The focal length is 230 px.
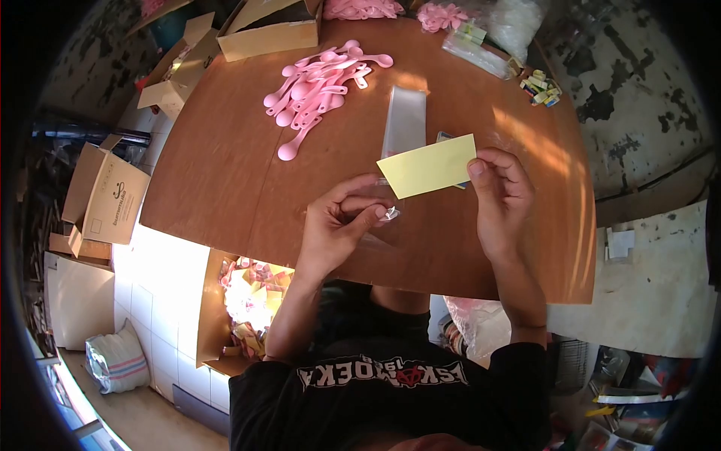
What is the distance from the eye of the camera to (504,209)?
0.662 feet

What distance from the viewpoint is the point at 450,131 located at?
0.426 metres

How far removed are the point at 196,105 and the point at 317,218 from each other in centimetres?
50.8

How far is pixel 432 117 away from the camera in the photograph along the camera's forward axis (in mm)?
430

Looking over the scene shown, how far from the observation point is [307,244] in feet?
0.840

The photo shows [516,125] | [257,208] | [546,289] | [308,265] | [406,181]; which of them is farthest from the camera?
[516,125]

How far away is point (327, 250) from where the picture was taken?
9.92 inches

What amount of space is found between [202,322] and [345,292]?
2.191ft

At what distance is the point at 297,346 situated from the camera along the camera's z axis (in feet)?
1.087

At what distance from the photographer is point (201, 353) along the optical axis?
2.286ft

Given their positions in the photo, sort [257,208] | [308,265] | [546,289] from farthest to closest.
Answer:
[546,289]
[257,208]
[308,265]

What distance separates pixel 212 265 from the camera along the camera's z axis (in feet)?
2.505

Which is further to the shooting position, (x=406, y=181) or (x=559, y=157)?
(x=559, y=157)

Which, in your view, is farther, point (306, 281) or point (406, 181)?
point (306, 281)

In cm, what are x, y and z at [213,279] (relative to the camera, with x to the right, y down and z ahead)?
(-64.5, 19.5, 78.5)

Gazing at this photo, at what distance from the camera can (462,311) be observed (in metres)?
0.607

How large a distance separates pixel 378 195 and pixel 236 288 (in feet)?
2.874

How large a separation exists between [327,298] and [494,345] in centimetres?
43.4

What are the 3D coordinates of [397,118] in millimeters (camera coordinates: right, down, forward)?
(52, -220, 411)

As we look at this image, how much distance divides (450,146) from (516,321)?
0.327 metres

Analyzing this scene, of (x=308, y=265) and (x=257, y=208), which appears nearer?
(x=308, y=265)

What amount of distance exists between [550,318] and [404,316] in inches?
29.16

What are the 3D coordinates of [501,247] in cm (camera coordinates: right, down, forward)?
(14.2, 1.6, 22.5)
